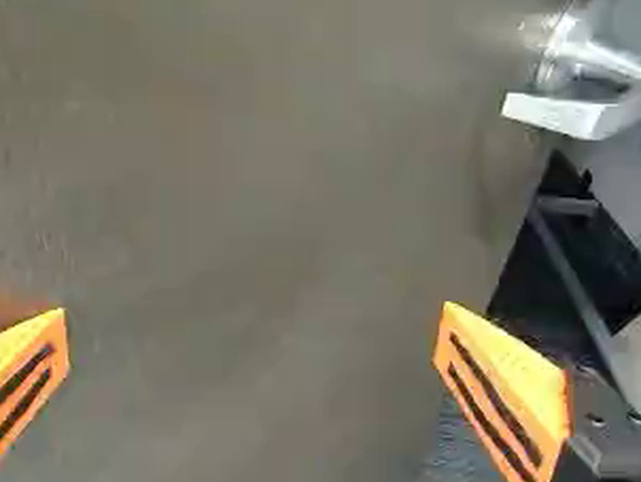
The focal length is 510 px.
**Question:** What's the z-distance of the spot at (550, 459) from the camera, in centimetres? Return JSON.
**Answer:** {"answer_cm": 13.3}

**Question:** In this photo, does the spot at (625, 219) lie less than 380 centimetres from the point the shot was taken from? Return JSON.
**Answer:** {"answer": true}

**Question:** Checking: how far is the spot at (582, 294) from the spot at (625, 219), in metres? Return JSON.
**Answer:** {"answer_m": 0.453}

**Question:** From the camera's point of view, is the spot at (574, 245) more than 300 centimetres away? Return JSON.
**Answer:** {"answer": false}

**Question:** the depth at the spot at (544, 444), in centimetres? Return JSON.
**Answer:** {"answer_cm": 13.5}

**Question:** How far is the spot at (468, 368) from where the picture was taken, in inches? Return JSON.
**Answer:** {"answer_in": 6.8}

